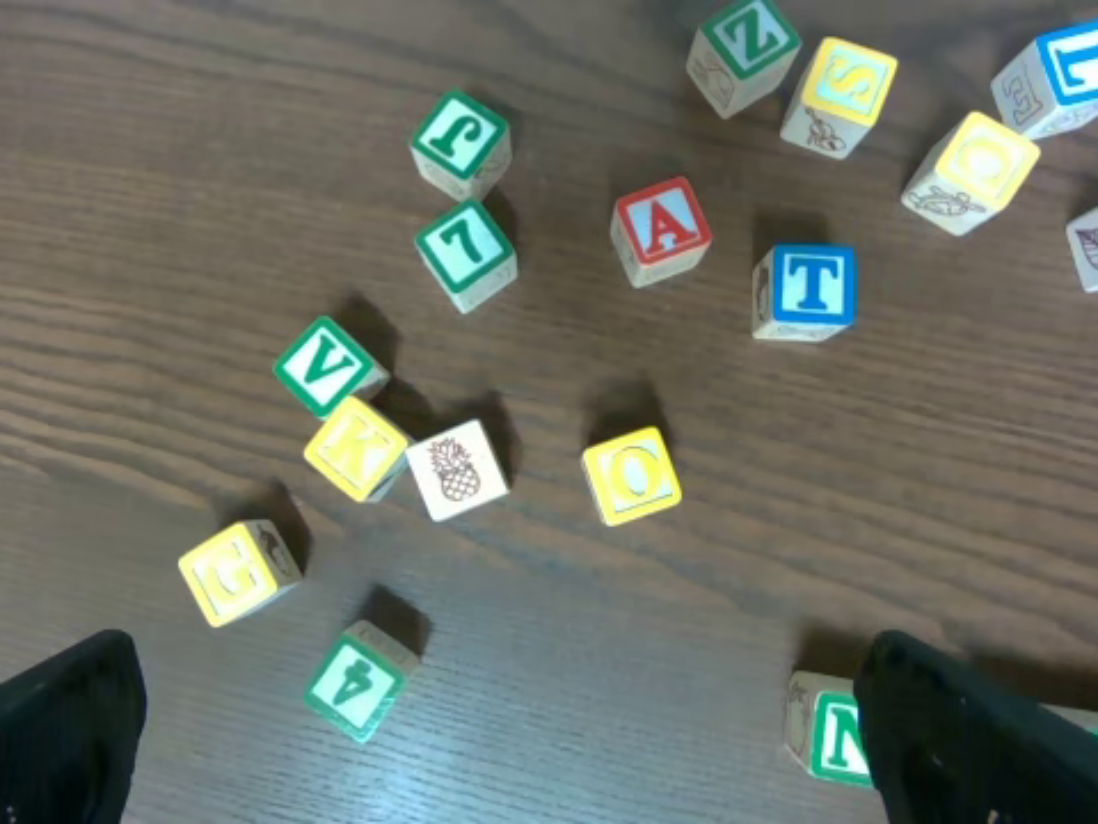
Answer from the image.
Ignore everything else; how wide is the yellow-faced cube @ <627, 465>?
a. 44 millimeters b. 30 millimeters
b

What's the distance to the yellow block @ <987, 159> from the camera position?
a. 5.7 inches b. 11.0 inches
b

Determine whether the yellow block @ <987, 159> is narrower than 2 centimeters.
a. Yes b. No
b

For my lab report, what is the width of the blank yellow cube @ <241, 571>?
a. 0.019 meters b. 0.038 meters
b

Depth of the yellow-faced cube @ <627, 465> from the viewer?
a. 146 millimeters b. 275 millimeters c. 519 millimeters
b

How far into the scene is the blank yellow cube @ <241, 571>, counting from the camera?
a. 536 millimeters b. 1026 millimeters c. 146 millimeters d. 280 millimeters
d

